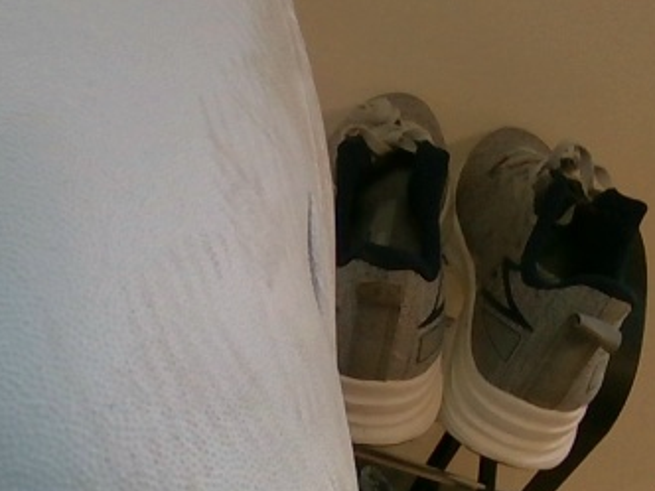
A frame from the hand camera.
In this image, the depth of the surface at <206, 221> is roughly 75 mm.
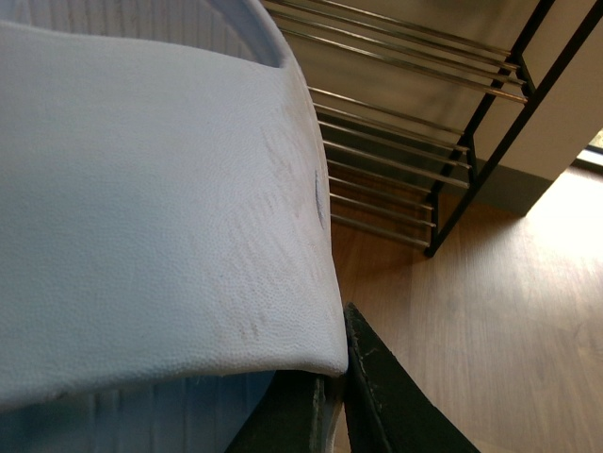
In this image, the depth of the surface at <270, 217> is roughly 70 mm.
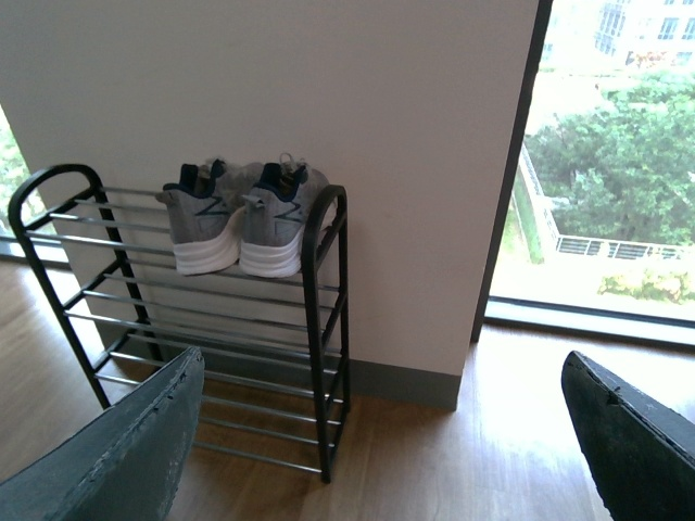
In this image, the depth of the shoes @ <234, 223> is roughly 574 mm.
